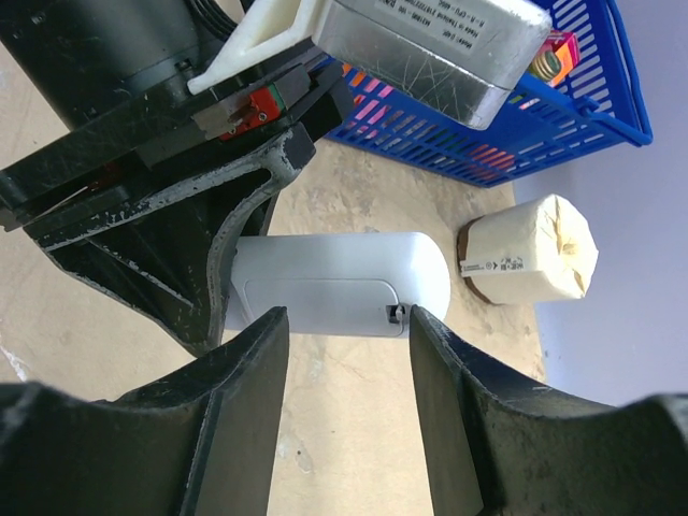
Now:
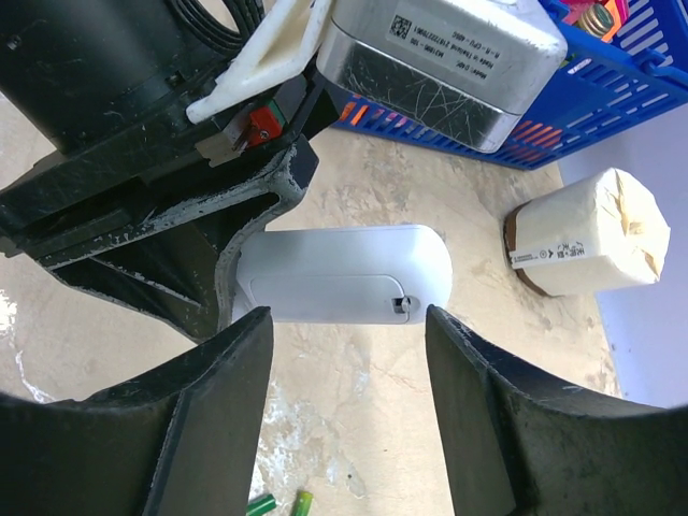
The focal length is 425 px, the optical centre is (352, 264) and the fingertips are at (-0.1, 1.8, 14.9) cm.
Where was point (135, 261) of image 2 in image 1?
[132, 251]
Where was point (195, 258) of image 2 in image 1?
[189, 252]
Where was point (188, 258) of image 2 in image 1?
[183, 252]
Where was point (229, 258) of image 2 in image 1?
[221, 245]
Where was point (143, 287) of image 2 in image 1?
[137, 280]
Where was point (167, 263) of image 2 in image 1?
[162, 256]
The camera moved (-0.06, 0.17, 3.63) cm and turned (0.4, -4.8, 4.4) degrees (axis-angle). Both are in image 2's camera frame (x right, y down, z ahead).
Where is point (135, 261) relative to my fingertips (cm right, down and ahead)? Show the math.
Match in image 1: (132, 251)
Lens distortion: small
With the camera's turn undone = (132, 251) rotated by (-0.4, 4.8, -4.4) degrees = (175, 269)
Shift in x = 175 - 135 = 40 px
Pixels from centre = 175 - 352 = -177 px
Depth = (focal length × move right - pixels from centre × move ahead) / shift = (425 × (-0.06) - (-177) × 3.63) / 40 = (-25.5 - (-642.51)) / 40 = 617.01 / 40 = 15.4 cm
Right of the camera = (x - centre x) × depth / focal length = (135 - 352) × 15.4 / 425 = -7.9 cm
Down from the camera = (y - centre y) × depth / focal length = (261 - 264) × 15.4 / 425 = -0.1 cm
Offset = (right, down, depth) - fingertips = (-7.9, -0.1, 15.4) - (-0.1, 1.8, 14.9) = (-7.8, -1.9, 0.5) cm
Would closing now pinch that exact spot? no
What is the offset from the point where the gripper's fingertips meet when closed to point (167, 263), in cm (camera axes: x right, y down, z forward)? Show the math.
Match in image 1: (162, 256)
Lens distortion: small
With the camera's turn undone = (162, 256) rotated by (-0.4, 4.8, -4.4) degrees = (203, 272)
Shift in x = 203 - 167 = 36 px
Pixels from centre = 203 - 352 = -149 px
Depth = (focal length × move right - pixels from centre × move ahead) / shift = (425 × (-0.06) - (-149) × 3.63) / 36 = (-25.5 - (-540.87)) / 36 = 515.37 / 36 = 14.3 cm
Right of the camera = (x - centre x) × depth / focal length = (167 - 352) × 14.3 / 425 = -6.2 cm
Down from the camera = (y - centre y) × depth / focal length = (263 - 264) × 14.3 / 425 = 0.0 cm
Offset = (right, down, depth) - fingertips = (-6.2, 0.0, 14.3) - (-0.1, 1.8, 14.9) = (-6.1, -1.8, -0.6) cm
Would closing now pinch that exact spot? no
